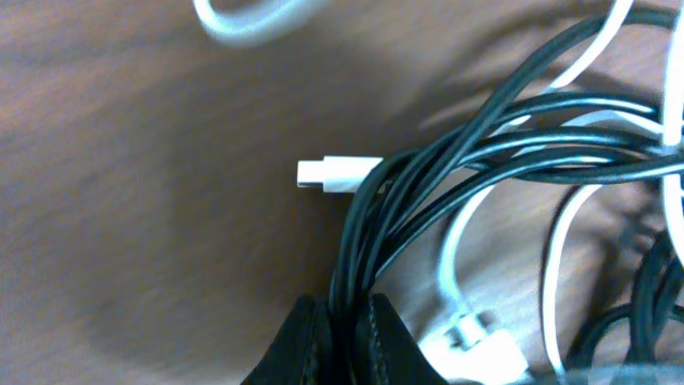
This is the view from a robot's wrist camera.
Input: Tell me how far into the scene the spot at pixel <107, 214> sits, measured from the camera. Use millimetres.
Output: That's 95 millimetres.
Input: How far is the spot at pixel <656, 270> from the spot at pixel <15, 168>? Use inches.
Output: Looks like 7.2 inches.
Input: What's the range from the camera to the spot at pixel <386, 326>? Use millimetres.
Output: I'd say 73 millimetres.
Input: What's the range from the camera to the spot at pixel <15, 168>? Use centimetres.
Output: About 9.3 centimetres.
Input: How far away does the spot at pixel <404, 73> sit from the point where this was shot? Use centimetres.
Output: Close to 9.7 centimetres.
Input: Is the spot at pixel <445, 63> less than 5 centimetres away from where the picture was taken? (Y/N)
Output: N
